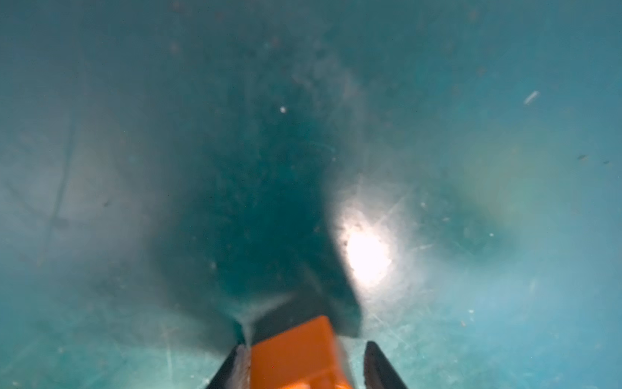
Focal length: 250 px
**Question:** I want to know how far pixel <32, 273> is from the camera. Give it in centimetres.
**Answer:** 6.7cm

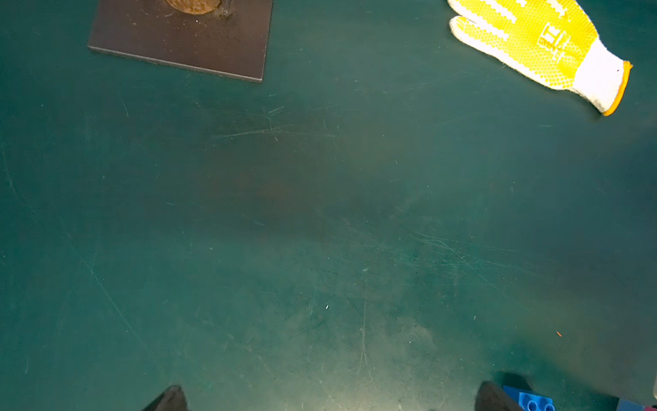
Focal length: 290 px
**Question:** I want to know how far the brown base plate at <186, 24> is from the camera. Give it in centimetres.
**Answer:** 27.2cm

